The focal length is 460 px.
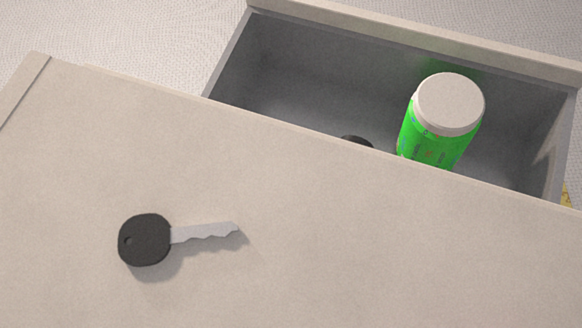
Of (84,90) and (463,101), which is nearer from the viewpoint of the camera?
(84,90)

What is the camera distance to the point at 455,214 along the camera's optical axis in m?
0.216

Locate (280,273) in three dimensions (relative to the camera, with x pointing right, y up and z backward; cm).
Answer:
(-0.5, -4.9, -20.9)

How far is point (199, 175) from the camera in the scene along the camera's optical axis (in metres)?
0.232

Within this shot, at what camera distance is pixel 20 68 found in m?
0.266

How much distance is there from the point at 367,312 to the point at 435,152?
0.276m

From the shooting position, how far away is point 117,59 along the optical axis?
6.460 feet

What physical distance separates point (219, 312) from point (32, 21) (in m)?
2.309

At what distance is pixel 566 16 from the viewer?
1.923 metres

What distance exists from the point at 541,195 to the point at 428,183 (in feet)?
0.821

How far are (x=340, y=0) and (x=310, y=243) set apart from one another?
1.976m

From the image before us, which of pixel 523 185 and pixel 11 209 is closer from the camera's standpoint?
pixel 11 209

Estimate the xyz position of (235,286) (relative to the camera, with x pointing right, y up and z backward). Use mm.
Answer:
(-25, -55, -208)

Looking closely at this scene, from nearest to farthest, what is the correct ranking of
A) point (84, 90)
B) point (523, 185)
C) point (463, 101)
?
point (84, 90) → point (463, 101) → point (523, 185)

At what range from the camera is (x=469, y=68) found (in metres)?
0.451

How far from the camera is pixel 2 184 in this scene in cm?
23.6

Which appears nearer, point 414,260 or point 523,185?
point 414,260

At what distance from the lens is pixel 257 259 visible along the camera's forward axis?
0.696 feet

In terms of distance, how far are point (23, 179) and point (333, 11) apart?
1.079ft

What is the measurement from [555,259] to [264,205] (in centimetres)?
13.2

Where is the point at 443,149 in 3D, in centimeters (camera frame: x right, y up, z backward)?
(14.4, 1.4, -43.5)

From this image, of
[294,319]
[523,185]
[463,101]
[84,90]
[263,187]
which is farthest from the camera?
[523,185]

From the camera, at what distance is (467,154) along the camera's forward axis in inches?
20.14
